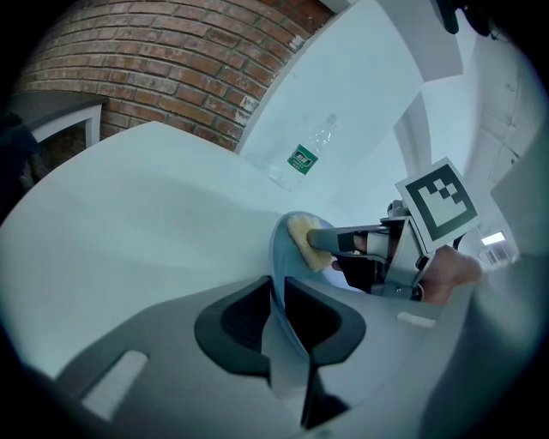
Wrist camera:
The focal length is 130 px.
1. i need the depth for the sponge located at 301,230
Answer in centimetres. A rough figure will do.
19 cm
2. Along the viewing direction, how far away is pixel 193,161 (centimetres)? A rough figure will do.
20 cm
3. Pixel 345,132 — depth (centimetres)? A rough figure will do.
35 cm
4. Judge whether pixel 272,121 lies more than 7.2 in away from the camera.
yes
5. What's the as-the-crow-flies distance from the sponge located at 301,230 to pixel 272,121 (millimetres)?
302 mm
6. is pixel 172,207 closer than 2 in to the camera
no
